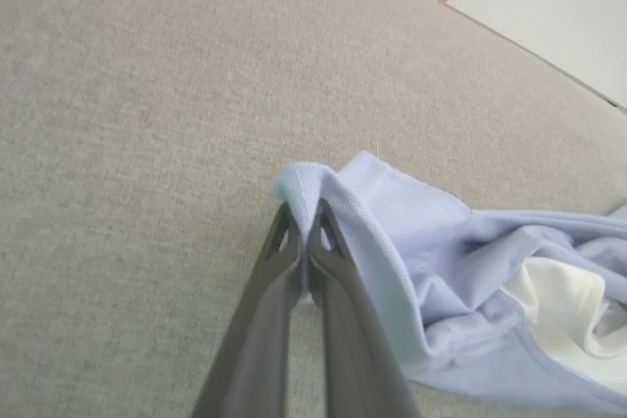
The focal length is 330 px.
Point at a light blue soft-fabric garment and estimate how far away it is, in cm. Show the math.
Pixel: (439, 252)
Edge pixels: (481, 397), (510, 211)
Size in the image = √((510 - 481)² + (397 - 211)²) = 188 px
Actual size ≈ 11.4 cm
Depth = focal length · actual size / size in the image = 330 · 11.4 / 188 = 20.0 cm
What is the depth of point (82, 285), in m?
0.13
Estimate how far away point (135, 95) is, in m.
0.17
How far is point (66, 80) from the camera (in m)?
0.16
